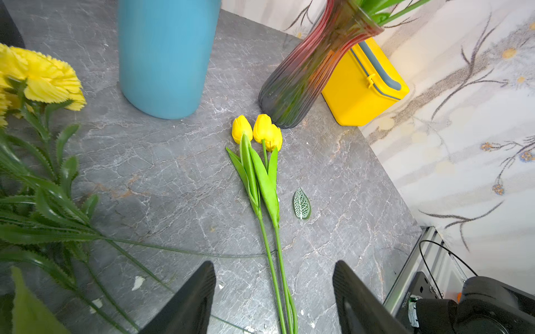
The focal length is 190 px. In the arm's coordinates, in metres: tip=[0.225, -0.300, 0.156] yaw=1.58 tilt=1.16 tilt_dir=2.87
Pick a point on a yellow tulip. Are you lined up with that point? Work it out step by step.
Yellow tulip: pixel (262, 131)
Going straight down, the gripper lands at: (199, 287)
Offset right in the image ≈ 0.047 m
Offset up in the image ≈ 0.199 m
Image right, in the arm's axes = (cos(yaw), sin(yaw)) = (cos(1.58), sin(1.58)) = (-0.009, 1.000)
Image up, in the arm's axes = (-sin(yaw), cos(yaw)) = (-1.000, -0.009)
Move = offset right × image right + offset up × image up = 0.047 × (-0.009, 1.000) + 0.199 × (-1.000, -0.009) = (-0.199, 0.045) m
New position = tip + move = (0.225, -0.300) + (-0.199, 0.045) = (0.026, -0.255) m
Length of the move = √((-0.199)² + 0.045²) = 0.204 m
Lined up (within 0.02 m)? 0.204 ≥ 0.02, so no
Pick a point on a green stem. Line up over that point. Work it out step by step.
Green stem: pixel (95, 279)
Going straight down, the gripper lands at: (199, 287)
Offset right in the image ≈ -0.087 m
Offset up in the image ≈ 0.004 m
Image right, in the arm's axes = (cos(yaw), sin(yaw)) = (cos(1.58), sin(1.58)) = (-0.009, 1.000)
Image up, in the arm's axes = (-sin(yaw), cos(yaw)) = (-1.000, -0.009)
Move = offset right × image right + offset up × image up = -0.087 × (-0.009, 1.000) + 0.004 × (-1.000, -0.009) = (-0.003, -0.087) m
New position = tip + move = (0.225, -0.300) + (-0.003, -0.087) = (0.222, -0.387) m
Length of the move = √((-0.003)² + (-0.087)²) = 0.087 m
Lined up already (within 0.02 m)? 0.087 ≥ 0.02, so no
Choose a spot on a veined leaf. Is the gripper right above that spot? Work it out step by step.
Veined leaf: pixel (301, 203)
Going straight down, the gripper lands at: (199, 287)
Offset right in the image ≈ 0.146 m
Offset up in the image ≈ 0.119 m
Image right, in the arm's axes = (cos(yaw), sin(yaw)) = (cos(1.58), sin(1.58)) = (-0.009, 1.000)
Image up, in the arm's axes = (-sin(yaw), cos(yaw)) = (-1.000, -0.009)
Move = offset right × image right + offset up × image up = 0.146 × (-0.009, 1.000) + 0.119 × (-1.000, -0.009) = (-0.120, 0.145) m
New position = tip + move = (0.225, -0.300) + (-0.120, 0.145) = (0.105, -0.155) m
Length of the move = √((-0.120)² + 0.145²) = 0.188 m
Lined up (within 0.02 m)? 0.188 ≥ 0.02, so no
